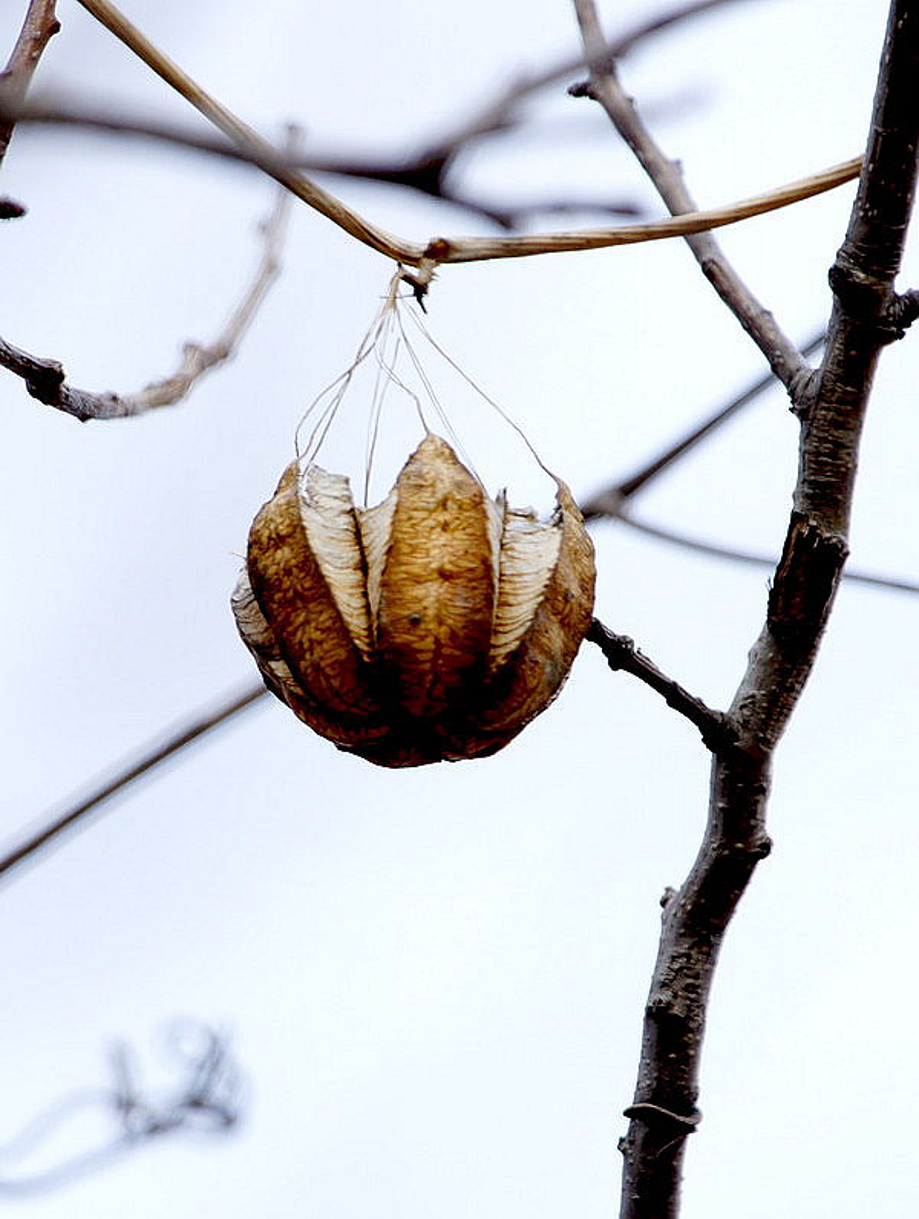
1. What's the depth to the brown seed pod near column 414, row 610? In millimeters, please. Just the number.
270
2. Can the hand, opened 20 millimeters, get around the brown seed pod near column 414, row 610?
No
